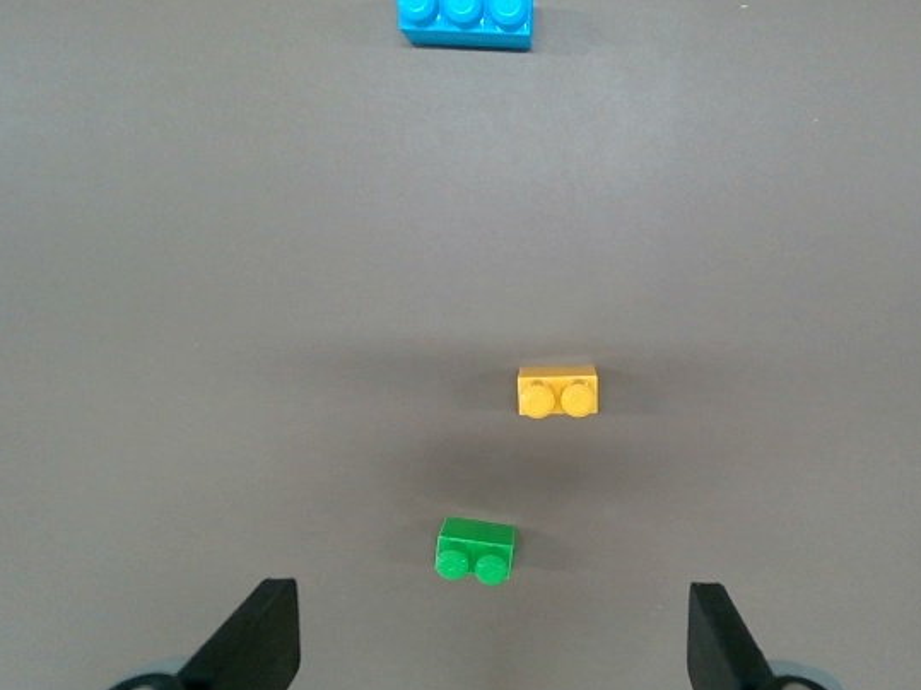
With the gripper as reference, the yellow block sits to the right.
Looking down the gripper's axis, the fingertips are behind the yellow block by 36 cm.
